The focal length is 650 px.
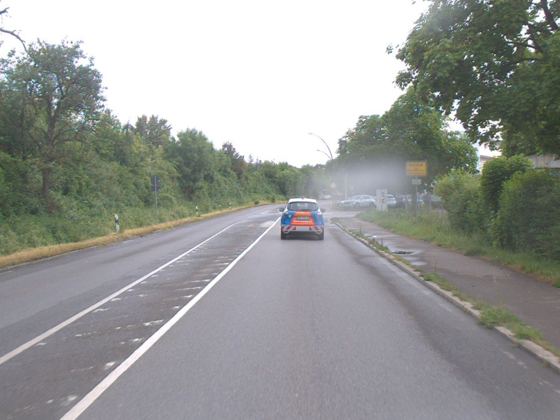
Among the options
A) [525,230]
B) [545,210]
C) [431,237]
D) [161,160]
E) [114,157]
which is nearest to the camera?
[545,210]

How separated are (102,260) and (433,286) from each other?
1068 centimetres

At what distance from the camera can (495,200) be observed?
19665 millimetres

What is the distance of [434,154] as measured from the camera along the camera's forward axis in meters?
53.6

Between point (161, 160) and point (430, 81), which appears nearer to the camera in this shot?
point (430, 81)

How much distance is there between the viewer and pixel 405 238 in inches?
956

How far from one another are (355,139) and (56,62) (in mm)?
32972

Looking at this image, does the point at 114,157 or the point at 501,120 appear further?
the point at 114,157

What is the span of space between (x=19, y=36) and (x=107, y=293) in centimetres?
1139

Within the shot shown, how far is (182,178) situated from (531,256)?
2257 inches

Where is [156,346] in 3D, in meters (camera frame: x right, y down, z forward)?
(-1.30, 1.37, 7.01)

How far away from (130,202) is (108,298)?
36117 millimetres

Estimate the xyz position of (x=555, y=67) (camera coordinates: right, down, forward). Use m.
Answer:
(5.26, -2.59, 12.06)

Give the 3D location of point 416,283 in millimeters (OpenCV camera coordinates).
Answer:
(2587, 1330, 12174)

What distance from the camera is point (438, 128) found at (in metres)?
53.4

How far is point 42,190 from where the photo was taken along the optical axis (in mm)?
29761

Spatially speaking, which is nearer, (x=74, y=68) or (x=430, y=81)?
(x=430, y=81)

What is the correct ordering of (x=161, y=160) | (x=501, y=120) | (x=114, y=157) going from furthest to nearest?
(x=161, y=160) → (x=114, y=157) → (x=501, y=120)

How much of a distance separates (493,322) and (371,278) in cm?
499

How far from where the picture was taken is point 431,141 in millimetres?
54058

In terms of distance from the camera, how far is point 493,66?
51.1 feet

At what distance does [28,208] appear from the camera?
27749 millimetres

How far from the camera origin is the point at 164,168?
64.7 meters
